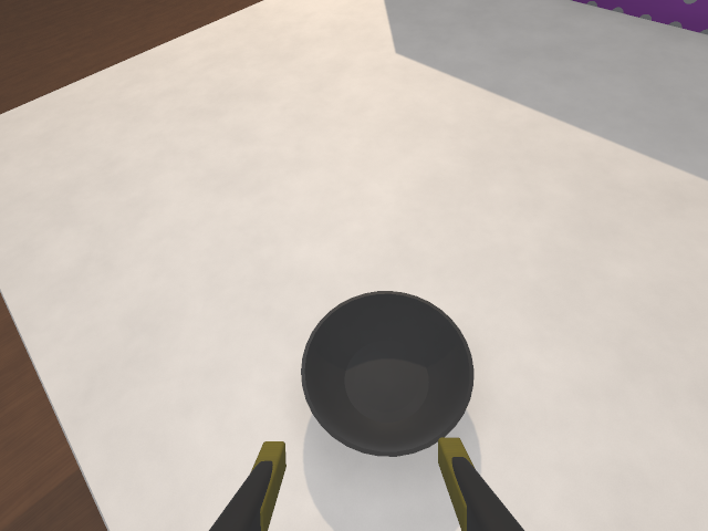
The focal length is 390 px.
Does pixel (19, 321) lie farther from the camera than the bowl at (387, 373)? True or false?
True
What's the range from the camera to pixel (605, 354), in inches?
13.0 inches
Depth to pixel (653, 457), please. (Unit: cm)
28.3 centimeters
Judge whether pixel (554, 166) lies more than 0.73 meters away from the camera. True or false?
False
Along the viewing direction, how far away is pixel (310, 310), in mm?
377 millimeters
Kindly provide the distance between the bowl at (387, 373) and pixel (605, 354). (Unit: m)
0.182 meters
